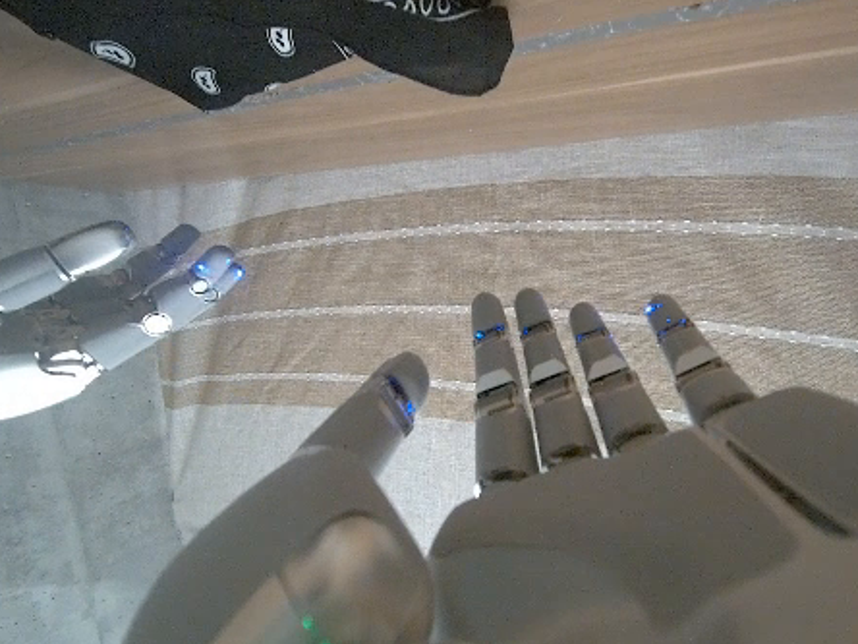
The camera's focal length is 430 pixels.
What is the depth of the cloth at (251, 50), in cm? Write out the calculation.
True span ~ 25.4 cm
Opposite edges: (80, 50), (511, 50)
Apparent span = 511 - 80 = 431 px
Distance from the camera = focal length * true span / apparent span = 430 * 25.4 / 431 = 25.3 cm
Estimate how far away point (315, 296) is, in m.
0.745
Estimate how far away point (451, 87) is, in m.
0.260
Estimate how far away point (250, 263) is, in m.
0.795
